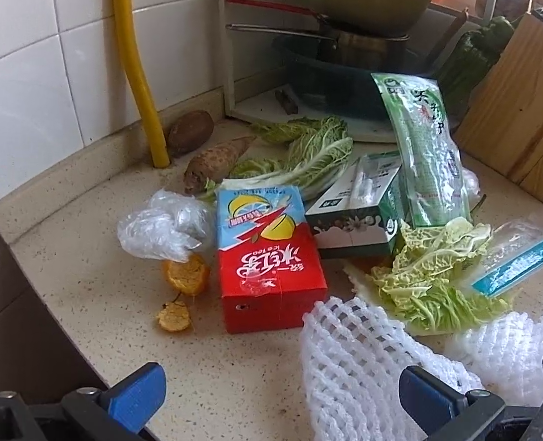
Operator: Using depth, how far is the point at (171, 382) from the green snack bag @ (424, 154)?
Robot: 25.3 centimetres
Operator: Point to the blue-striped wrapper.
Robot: (525, 259)
